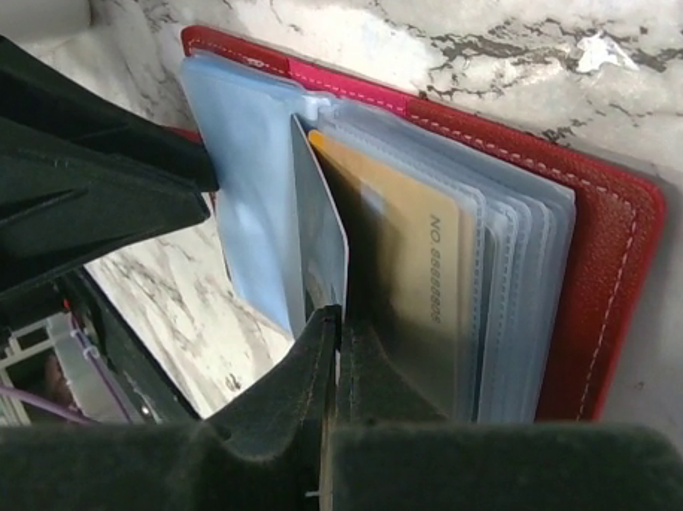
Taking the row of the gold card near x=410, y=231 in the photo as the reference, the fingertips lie below it.
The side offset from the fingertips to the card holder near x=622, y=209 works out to 47 mm right.
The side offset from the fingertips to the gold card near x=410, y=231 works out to 14 mm right.
